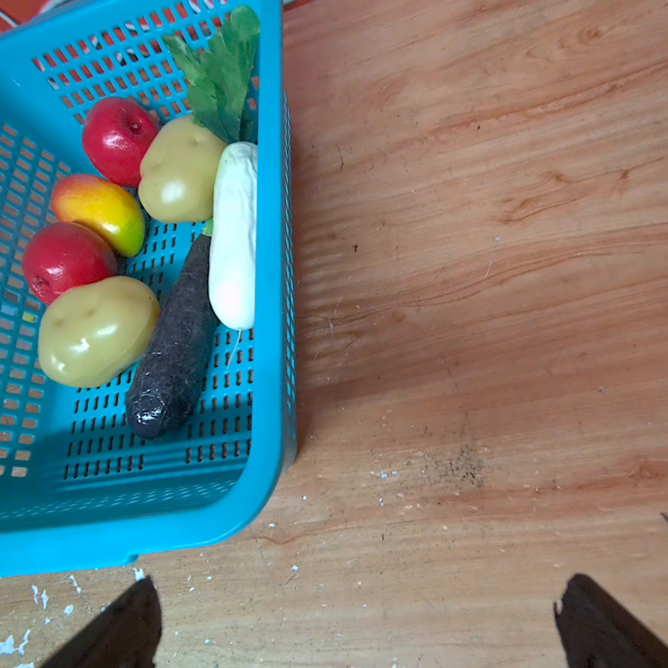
Do you know how wide the potato near 98,323 is, in mm? Digits only.
86

what is distance of the white radish near 234,230 to the camera
Report lengths in mm. Digits only.
271

How far is the potato near 98,323 from where the picture was taken, in mm? Digits only.
268

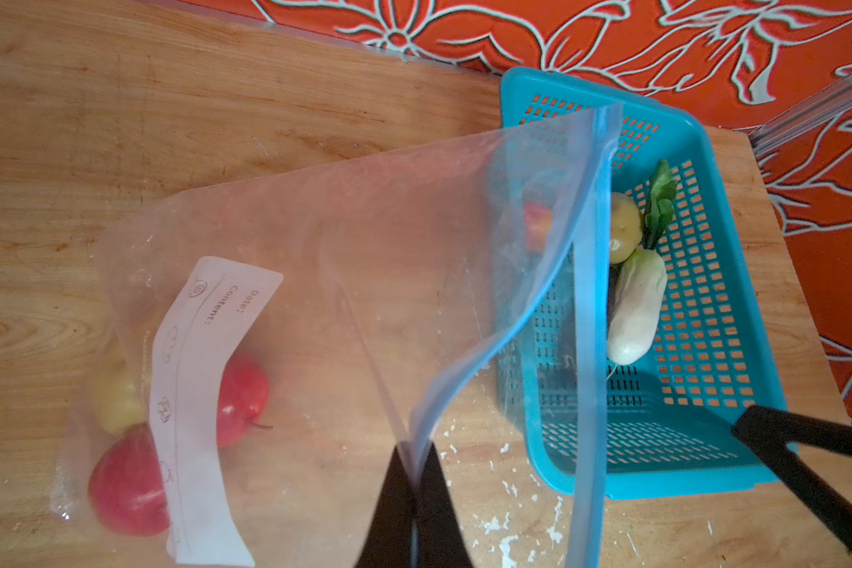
Do you know how wide the red apple near 126,485 is, in mm? Digits only.
44

what is distance of the red apple near 126,485 to the camera
Report lengths in mm. Digits only.
206

How far is the teal basket near 680,396 from where the picture was taken, in mm? Digits only.
364

